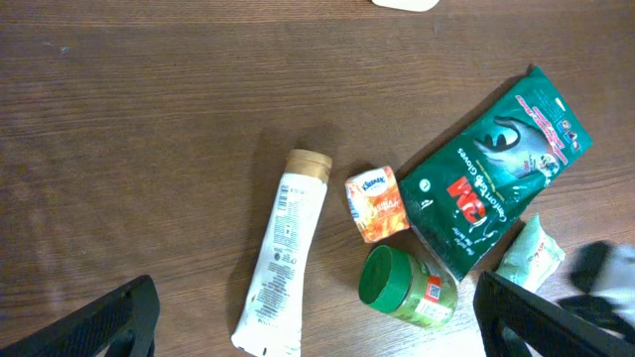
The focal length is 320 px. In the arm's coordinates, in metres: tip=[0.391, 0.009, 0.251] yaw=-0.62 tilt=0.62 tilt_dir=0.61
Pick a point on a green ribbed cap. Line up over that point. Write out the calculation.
Green ribbed cap: pixel (387, 274)
Going straight down, the gripper lands at: (261, 238)
Offset right in the picture ≈ 0.119 m
Offset up in the picture ≈ -0.031 m
Picture right, in the arm's axes = (cos(yaw), sin(yaw)) = (cos(-0.62), sin(-0.62)) = (0.814, -0.581)
Picture up, in the arm's axes = (-sin(yaw), cos(yaw)) = (0.581, 0.814)
Move = offset right · picture right + offset up · picture up = 0.119 · (0.814, -0.581) + (-0.031) · (0.581, 0.814) = (0.079, -0.094) m
Target = tip + move = (0.391, 0.009) + (0.079, -0.094) = (0.470, -0.085) m
Length of the move = √(0.079² + (-0.094)²) = 0.123 m
Lined up to begin with (within 0.02 m)? 0.123 ≥ 0.02, so no
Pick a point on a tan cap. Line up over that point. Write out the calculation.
Tan cap: pixel (308, 163)
Going straight down, the gripper lands at: (261, 238)
Offset right in the picture ≈ 0.041 m
Offset up in the picture ≈ 0.077 m
Picture right, in the arm's axes = (cos(yaw), sin(yaw)) = (cos(-0.62), sin(-0.62)) = (0.814, -0.581)
Picture up, in the arm's axes = (-sin(yaw), cos(yaw)) = (0.581, 0.814)
Move = offset right · picture right + offset up · picture up = 0.041 · (0.814, -0.581) + 0.077 · (0.581, 0.814) = (0.078, 0.039) m
Target = tip + move = (0.391, 0.009) + (0.078, 0.039) = (0.469, 0.048) m
Length of the move = √(0.078² + 0.039²) = 0.087 m
Lined up to begin with (within 0.02 m)? 0.087 ≥ 0.02, so no
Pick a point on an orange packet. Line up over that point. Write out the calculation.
Orange packet: pixel (375, 204)
Going straight down, the gripper lands at: (261, 238)
Offset right in the picture ≈ 0.120 m
Offset up in the picture ≈ 0.038 m
Picture right, in the arm's axes = (cos(yaw), sin(yaw)) = (cos(-0.62), sin(-0.62)) = (0.814, -0.581)
Picture up, in the arm's axes = (-sin(yaw), cos(yaw)) = (0.581, 0.814)
Move = offset right · picture right + offset up · picture up = 0.120 · (0.814, -0.581) + 0.038 · (0.581, 0.814) = (0.120, -0.039) m
Target = tip + move = (0.391, 0.009) + (0.120, -0.039) = (0.511, -0.030) m
Length of the move = √(0.120² + (-0.039)²) = 0.126 m
Lined up to begin with (within 0.02 m)? 0.126 ≥ 0.02, so no
